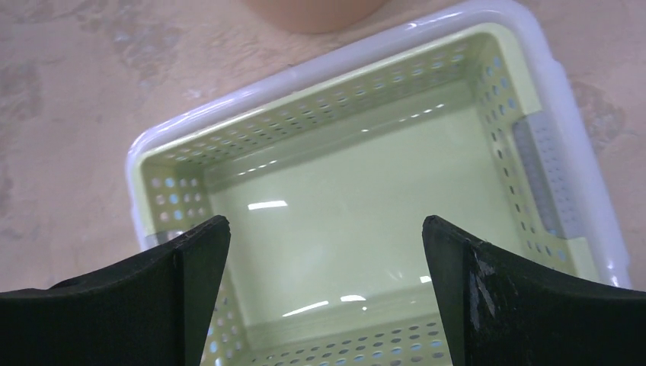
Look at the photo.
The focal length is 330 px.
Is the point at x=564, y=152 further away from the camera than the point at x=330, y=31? no
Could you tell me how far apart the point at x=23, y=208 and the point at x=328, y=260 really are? 16.6 inches
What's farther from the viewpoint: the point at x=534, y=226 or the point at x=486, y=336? the point at x=534, y=226
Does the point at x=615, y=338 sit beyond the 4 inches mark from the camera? no
